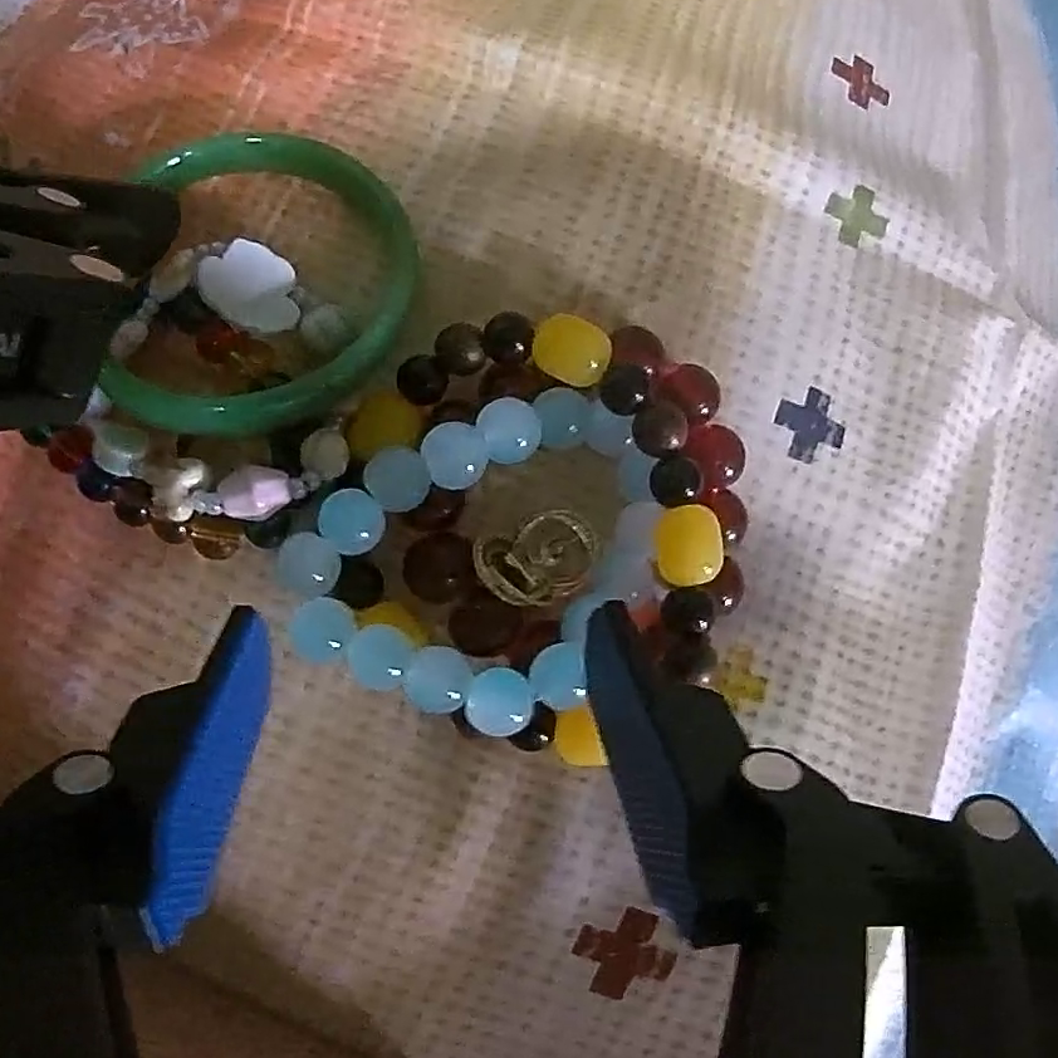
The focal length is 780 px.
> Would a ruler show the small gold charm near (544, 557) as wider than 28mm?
No
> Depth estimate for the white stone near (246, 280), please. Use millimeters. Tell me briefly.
Seen from the camera, the white stone near (246, 280) lies at a depth of 146mm.
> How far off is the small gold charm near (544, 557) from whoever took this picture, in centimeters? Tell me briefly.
Measured from the camera, the small gold charm near (544, 557) is 14.2cm away.
